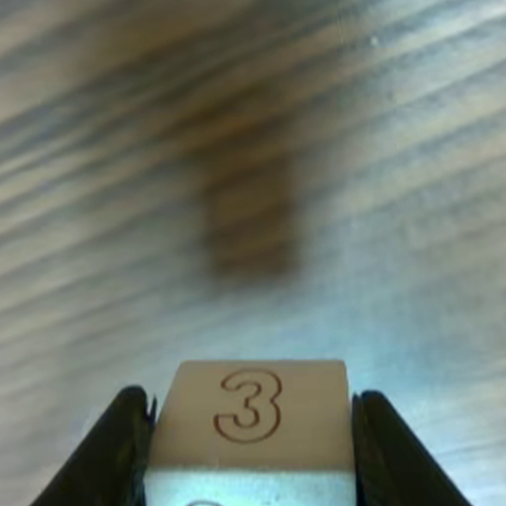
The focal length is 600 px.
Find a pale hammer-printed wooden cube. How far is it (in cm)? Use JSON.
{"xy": [251, 475], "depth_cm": 7.7}
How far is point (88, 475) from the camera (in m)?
0.07
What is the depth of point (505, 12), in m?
0.12
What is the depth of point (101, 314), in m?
0.14
